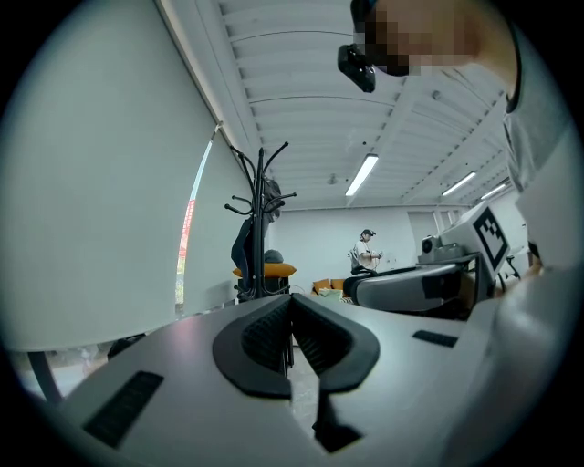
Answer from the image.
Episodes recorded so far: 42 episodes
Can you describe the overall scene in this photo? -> A wide-angle view looks past a dark gripper across a pale surface into a white-walled room with a ribbed ceiling and strip lights. A black coat stand rises near the middle, and a person in a cap is in the background. At the right, someone close to the camera is partly visible beside a white panel with a black-and-white square marker.
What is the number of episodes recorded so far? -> 42 episodes
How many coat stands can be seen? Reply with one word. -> One
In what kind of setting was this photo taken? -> It was taken indoors, in a white-walled room that looks like a workspace.
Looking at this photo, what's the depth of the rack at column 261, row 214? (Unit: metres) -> 0.570
